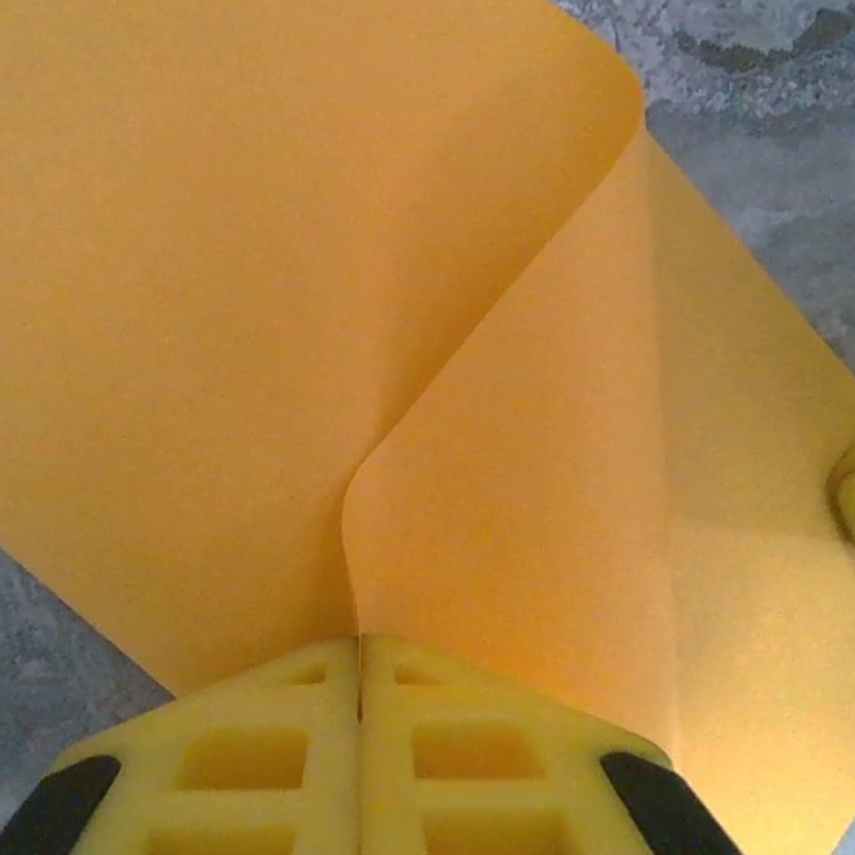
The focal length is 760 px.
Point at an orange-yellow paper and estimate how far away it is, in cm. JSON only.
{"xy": [136, 224], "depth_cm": 8.9}
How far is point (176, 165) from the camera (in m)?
0.091
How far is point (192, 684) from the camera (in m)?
0.090
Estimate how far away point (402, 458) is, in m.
0.097
